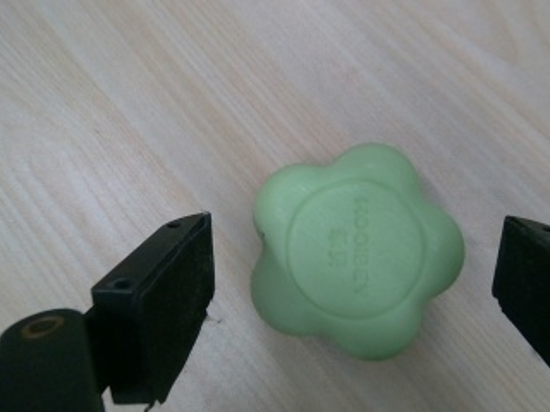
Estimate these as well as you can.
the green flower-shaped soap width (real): 5.8 cm
